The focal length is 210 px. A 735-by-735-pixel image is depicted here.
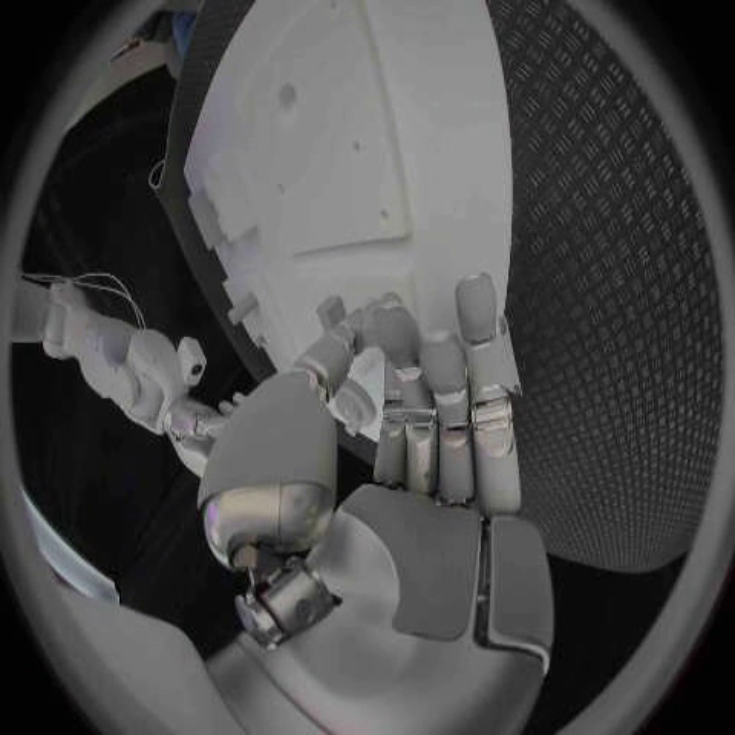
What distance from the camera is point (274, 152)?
104mm

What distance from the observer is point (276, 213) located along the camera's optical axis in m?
0.138

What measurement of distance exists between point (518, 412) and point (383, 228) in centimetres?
14.0

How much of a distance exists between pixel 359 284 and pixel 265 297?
0.507 ft

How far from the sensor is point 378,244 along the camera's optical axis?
11.4 cm

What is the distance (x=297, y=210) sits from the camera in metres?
0.123

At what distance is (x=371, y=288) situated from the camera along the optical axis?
4.92 inches

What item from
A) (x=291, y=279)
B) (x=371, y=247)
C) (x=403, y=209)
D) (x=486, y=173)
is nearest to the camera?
(x=486, y=173)

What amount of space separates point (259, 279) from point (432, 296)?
0.197m

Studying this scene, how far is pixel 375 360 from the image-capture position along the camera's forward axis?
17.6cm

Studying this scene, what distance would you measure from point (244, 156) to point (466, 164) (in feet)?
0.552

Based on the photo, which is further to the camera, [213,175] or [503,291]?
[213,175]

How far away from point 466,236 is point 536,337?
0.061m

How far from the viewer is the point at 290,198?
0.395 feet

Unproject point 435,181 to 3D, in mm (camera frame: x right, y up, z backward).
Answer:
(30, 68, -78)

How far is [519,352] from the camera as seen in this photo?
0.108 m

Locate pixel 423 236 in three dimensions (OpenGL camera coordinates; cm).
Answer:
(2.7, 5.4, -9.7)

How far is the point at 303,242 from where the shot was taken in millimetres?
137

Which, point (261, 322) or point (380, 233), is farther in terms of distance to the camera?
point (261, 322)

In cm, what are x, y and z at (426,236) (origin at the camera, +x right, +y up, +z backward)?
(2.8, 5.3, -9.6)

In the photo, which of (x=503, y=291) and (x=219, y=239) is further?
(x=219, y=239)

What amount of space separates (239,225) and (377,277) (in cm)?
15.4

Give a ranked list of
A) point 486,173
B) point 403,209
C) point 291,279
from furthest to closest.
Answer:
point 291,279 → point 403,209 → point 486,173
